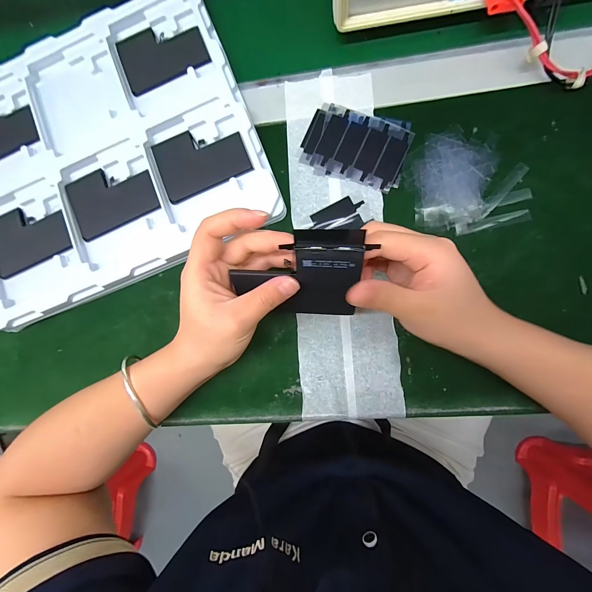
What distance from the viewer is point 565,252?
0.812 ft

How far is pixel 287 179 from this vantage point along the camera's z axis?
0.934ft

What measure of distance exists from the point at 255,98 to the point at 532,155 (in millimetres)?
275

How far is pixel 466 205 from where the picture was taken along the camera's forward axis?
0.259m

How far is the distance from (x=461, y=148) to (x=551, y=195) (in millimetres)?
91

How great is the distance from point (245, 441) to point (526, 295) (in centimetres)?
45.2

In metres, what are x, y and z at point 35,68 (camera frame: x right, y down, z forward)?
(-0.285, -0.249, 0.304)

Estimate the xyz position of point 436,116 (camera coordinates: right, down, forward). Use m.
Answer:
(0.136, -0.175, 0.271)

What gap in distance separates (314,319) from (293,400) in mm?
78

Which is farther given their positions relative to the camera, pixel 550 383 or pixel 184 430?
pixel 184 430

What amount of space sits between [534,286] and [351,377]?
0.181 m

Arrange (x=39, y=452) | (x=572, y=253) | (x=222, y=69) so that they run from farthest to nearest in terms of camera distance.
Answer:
(x=222, y=69) > (x=572, y=253) > (x=39, y=452)

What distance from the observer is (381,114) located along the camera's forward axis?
27.6 cm

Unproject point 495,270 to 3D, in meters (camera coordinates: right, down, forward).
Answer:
(0.181, -0.023, 0.252)

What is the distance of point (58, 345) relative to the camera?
29.4 centimetres

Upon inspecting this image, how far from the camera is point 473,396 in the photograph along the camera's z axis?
0.245 m

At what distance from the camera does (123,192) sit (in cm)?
29.2

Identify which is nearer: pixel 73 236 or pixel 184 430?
pixel 73 236

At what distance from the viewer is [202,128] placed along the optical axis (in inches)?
11.18

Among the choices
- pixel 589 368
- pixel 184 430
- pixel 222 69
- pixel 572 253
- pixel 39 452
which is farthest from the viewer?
pixel 184 430

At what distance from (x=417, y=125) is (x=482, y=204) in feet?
0.326

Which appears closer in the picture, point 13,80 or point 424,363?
point 424,363

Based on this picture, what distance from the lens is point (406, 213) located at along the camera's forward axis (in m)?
0.267
